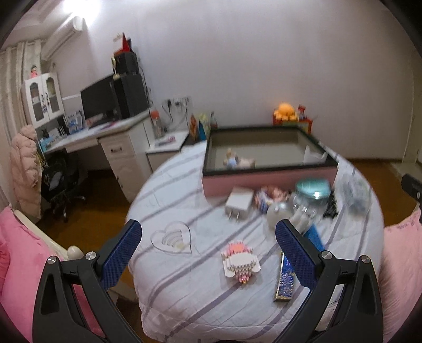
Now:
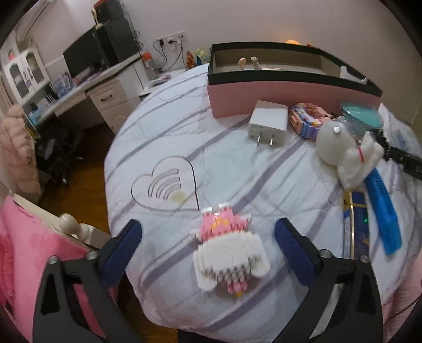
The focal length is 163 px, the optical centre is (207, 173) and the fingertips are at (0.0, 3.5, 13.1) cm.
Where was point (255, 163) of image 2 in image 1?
[227, 229]
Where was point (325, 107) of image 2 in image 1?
[283, 186]
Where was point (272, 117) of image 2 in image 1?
[240, 201]
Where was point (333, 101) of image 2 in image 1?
[291, 180]
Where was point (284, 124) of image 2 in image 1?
[247, 206]
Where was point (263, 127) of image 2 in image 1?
[233, 208]
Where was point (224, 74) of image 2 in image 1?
[212, 172]
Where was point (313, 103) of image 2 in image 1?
[274, 184]
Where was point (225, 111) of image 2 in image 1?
[213, 193]
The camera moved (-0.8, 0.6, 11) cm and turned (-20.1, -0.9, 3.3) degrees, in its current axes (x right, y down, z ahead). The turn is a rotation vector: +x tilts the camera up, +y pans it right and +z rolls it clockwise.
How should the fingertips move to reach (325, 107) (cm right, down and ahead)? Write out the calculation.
In image 1: (283, 186)
Lens distortion: too large to triangulate
Depth ≈ 16.0 cm
Right of the camera ≈ 15.7 cm
Down from the camera ≈ -8.8 cm
From the fingertips = (right, down, depth) - fingertips = (15.7, -8.8, 16.0) - (0.0, 3.5, 13.1) = (15.7, -12.3, 2.9) cm
If I closed now, would that point be between the fingertips? no
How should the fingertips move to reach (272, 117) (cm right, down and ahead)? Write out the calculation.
In image 1: (240, 201)
Lens distortion: too large to triangulate
Depth ≈ 15.0 cm
Right of the camera ≈ 6.7 cm
Down from the camera ≈ -5.7 cm
From the fingertips = (right, down, depth) - fingertips = (6.7, -5.7, 15.0) - (0.0, 3.5, 13.1) = (6.7, -9.2, 1.9) cm
If I closed now, would that point be between the fingertips? no
